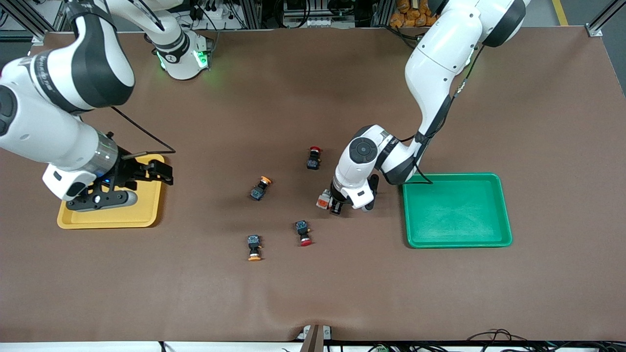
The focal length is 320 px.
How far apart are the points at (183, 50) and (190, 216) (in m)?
0.61
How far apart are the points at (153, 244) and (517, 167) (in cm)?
127.6
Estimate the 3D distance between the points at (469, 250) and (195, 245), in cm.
89.1
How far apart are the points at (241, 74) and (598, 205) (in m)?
1.37
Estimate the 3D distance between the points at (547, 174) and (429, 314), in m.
0.65
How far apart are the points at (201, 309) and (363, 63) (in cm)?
106.8
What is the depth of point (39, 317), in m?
0.98
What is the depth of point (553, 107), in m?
1.22
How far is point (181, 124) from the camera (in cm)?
121.1
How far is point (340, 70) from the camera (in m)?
1.27
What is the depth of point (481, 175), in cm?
110.6
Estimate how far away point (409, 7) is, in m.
2.13
